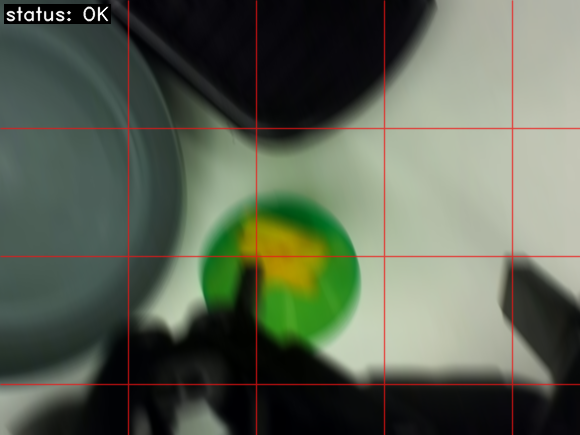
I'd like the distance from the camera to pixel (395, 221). 29.0 cm, roughly.
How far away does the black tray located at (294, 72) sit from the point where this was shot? Its depth is about 26.8 cm.
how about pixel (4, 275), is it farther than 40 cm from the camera Nope
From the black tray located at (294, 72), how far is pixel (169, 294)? 16.6 cm
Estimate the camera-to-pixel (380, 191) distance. Close to 28.6 cm.
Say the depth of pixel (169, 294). It's roughly 30.0 cm from the lens.
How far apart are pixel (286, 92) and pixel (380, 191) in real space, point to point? 8.6 cm
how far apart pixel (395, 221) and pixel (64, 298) 22.3 cm
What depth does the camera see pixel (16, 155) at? Somewhere near 27.6 cm.
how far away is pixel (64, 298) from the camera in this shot It's roughly 29.3 cm from the lens.
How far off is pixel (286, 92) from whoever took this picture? Roughly 27.0 cm.
